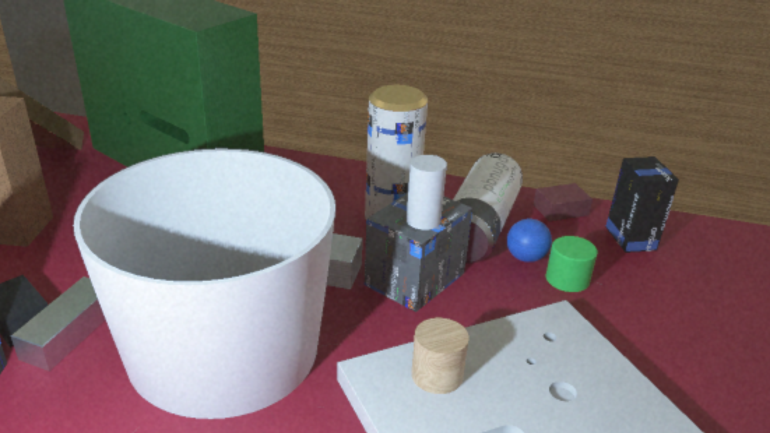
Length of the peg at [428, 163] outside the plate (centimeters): 5 cm
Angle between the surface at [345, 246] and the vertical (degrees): 90 deg
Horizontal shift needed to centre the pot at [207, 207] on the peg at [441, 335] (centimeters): 17 cm
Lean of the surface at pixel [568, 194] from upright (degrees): 88 deg
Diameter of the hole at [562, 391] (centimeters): 2 cm
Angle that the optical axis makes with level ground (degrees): 32 deg
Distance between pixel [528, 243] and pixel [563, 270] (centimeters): 4 cm
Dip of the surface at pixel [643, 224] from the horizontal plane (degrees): 90 deg
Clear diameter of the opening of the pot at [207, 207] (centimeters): 17 cm
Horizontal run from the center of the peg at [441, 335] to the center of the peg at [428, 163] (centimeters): 13 cm
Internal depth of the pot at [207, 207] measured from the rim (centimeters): 13 cm
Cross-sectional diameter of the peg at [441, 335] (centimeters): 4 cm
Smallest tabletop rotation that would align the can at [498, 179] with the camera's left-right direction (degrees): 70 deg
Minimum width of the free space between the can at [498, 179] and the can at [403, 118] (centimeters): 3 cm
